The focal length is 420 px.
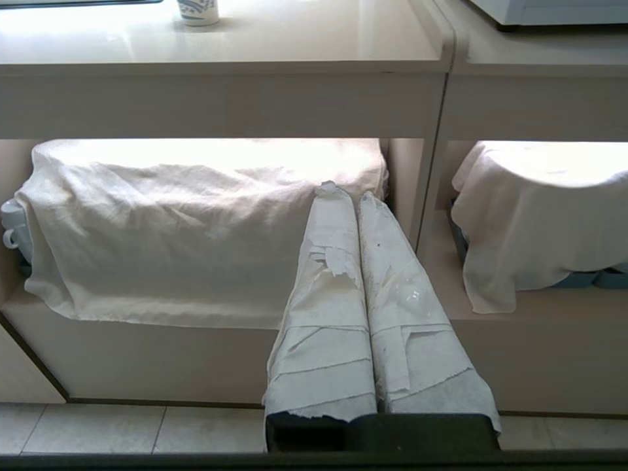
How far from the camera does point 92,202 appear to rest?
84.1 cm

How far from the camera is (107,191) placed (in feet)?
2.788

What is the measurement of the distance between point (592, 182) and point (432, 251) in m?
0.338

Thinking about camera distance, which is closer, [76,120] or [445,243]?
[76,120]

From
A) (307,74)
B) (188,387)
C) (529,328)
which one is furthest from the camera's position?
(188,387)

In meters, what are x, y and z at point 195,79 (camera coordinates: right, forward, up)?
(-0.145, 0.521, 0.190)

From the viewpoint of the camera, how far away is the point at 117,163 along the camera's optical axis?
2.852ft

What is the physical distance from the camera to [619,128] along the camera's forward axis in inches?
21.05

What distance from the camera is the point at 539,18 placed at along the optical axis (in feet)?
1.757

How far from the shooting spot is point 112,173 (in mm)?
865

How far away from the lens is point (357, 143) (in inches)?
34.87

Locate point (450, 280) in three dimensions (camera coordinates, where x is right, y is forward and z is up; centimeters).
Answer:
(28.7, 89.2, -9.5)

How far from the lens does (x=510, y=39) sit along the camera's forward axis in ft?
1.782

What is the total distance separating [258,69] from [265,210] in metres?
0.335

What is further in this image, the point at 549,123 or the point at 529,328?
the point at 529,328

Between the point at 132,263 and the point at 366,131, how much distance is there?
22.33 inches

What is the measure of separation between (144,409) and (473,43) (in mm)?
1120

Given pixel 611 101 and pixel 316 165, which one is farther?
pixel 316 165

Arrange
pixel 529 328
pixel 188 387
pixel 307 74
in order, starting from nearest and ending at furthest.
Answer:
1. pixel 307 74
2. pixel 529 328
3. pixel 188 387

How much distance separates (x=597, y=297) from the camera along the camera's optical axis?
33.40 inches

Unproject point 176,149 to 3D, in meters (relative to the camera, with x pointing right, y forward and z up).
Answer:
(-0.288, 0.894, 0.180)

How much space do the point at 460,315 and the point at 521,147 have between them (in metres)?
0.342

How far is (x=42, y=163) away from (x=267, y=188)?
0.489 metres
